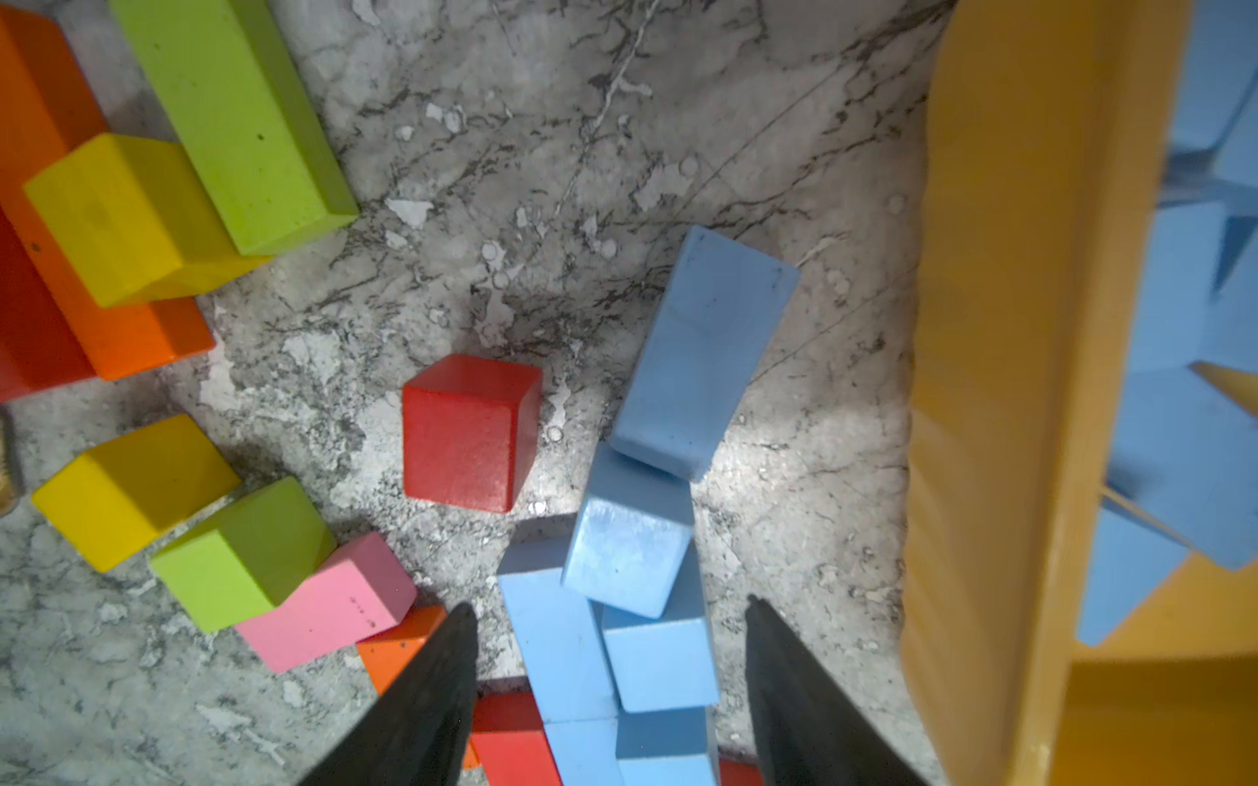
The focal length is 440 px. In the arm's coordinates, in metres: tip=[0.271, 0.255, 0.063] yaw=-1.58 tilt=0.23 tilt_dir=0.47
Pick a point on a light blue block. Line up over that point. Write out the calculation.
Light blue block: at (661, 659)
Going straight down, the gripper lands at: (626, 559)
Offset right in the picture ≈ 0.010 m
Offset up in the picture ≈ -0.032 m
Picture right, in the arm's axes = (cos(yaw), sin(yaw)) = (cos(-1.58), sin(-1.58)) = (-0.009, -1.000)
Picture up, in the arm's axes = (-sin(yaw), cos(yaw)) = (1.000, -0.009)
Move = offset right × picture right + offset up × picture up = 0.010 × (-0.009, -1.000) + (-0.032) × (1.000, -0.009) = (-0.032, -0.010) m
Target = tip + move = (0.271, 0.255) + (-0.032, -0.010) = (0.239, 0.245) m
Distance to move = √((-0.032)² + (-0.010)²) = 0.034 m
Already lined up (within 0.02 m)? 0.034 ≥ 0.02, so no
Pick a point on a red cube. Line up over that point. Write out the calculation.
Red cube: at (469, 402)
Going straight down, the gripper lands at: (626, 559)
Offset right in the picture ≈ -0.039 m
Offset up in the picture ≈ 0.041 m
Picture right, in the arm's axes = (cos(yaw), sin(yaw)) = (cos(-1.58), sin(-1.58)) = (-0.009, -1.000)
Picture up, in the arm's axes = (-sin(yaw), cos(yaw)) = (1.000, -0.009)
Move = offset right × picture right + offset up × picture up = -0.039 × (-0.009, -1.000) + 0.041 × (1.000, -0.009) = (0.041, 0.039) m
Target = tip + move = (0.271, 0.255) + (0.041, 0.039) = (0.312, 0.294) m
Distance to move = √(0.041² + 0.039²) = 0.057 m
Already lined up (within 0.02 m)? 0.057 ≥ 0.02, so no
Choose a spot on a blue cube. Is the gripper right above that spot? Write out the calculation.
Blue cube: at (666, 743)
Going straight down, the gripper lands at: (626, 559)
Offset right in the picture ≈ 0.014 m
Offset up in the picture ≈ -0.068 m
Picture right, in the arm's axes = (cos(yaw), sin(yaw)) = (cos(-1.58), sin(-1.58)) = (-0.009, -1.000)
Picture up, in the arm's axes = (-sin(yaw), cos(yaw)) = (1.000, -0.009)
Move = offset right × picture right + offset up × picture up = 0.014 × (-0.009, -1.000) + (-0.068) × (1.000, -0.009) = (-0.068, -0.013) m
Target = tip + move = (0.271, 0.255) + (-0.068, -0.013) = (0.203, 0.242) m
Distance to move = √((-0.068)² + (-0.013)²) = 0.069 m
Lined up (within 0.02 m)? 0.069 ≥ 0.02, so no
